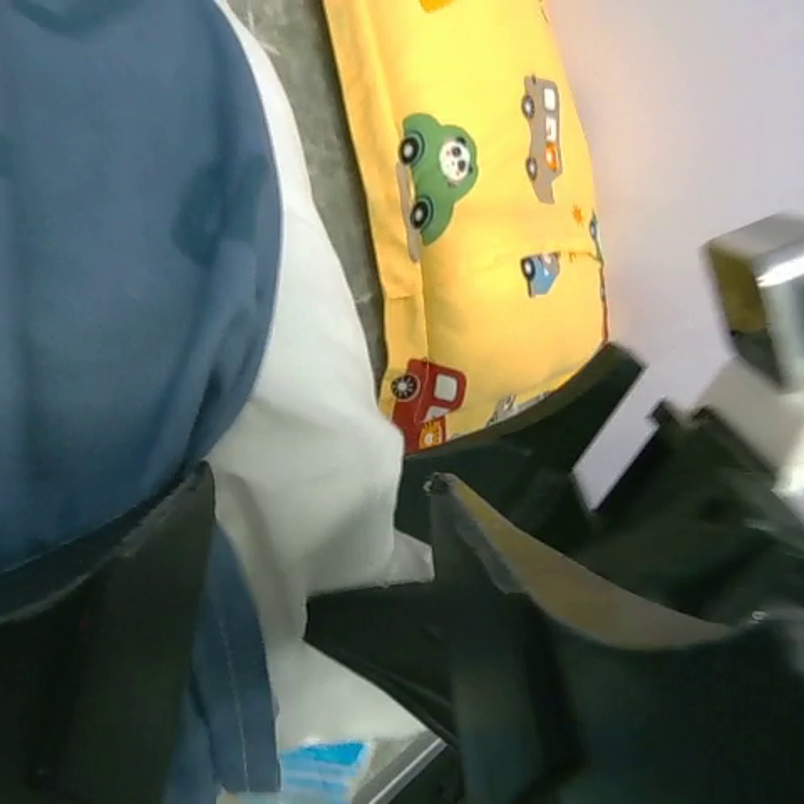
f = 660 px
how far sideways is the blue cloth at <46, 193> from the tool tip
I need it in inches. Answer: Left 2.2 inches
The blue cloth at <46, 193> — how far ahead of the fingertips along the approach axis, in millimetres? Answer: 35 millimetres
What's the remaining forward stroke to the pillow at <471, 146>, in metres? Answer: 0.361 metres
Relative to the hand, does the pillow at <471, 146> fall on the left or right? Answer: Right
